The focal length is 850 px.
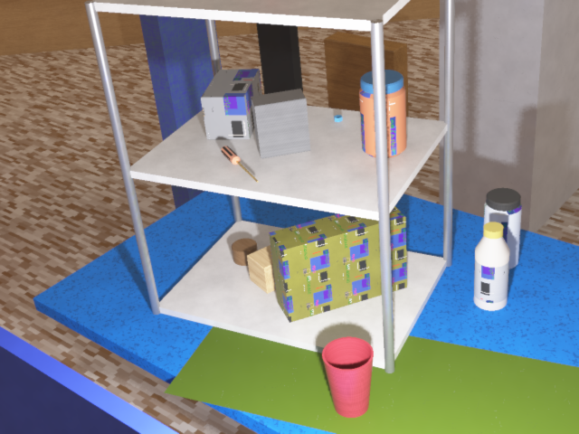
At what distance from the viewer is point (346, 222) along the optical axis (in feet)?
4.416

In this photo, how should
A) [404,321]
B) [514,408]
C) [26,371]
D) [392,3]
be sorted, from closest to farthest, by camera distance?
1. [26,371]
2. [392,3]
3. [514,408]
4. [404,321]

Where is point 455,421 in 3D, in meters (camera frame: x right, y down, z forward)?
(0.229, 0.283, 1.168)

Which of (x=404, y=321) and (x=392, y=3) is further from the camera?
(x=404, y=321)

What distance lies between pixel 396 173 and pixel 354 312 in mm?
275

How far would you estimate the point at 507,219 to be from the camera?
139.5cm

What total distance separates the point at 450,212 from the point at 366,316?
229mm

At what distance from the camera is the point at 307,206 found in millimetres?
1178

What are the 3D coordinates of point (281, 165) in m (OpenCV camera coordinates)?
(-0.012, -0.077, 1.267)

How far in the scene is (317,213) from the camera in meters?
1.673

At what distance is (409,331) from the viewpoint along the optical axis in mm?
1333

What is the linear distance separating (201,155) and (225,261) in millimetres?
278

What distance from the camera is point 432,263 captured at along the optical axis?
4.829ft

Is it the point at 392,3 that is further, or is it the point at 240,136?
the point at 240,136

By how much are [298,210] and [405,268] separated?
0.356m

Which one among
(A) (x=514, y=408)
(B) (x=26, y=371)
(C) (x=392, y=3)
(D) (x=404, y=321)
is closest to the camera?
(B) (x=26, y=371)

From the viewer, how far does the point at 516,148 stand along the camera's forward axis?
2551 mm

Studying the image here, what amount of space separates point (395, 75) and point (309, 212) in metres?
0.513

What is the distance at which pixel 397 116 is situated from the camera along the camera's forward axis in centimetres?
122.2

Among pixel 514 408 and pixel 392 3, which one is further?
pixel 514 408

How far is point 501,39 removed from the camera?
2414mm

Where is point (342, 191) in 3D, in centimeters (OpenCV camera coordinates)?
(7.4, -3.6, 118.6)

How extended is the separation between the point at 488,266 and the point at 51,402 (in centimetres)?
72.1
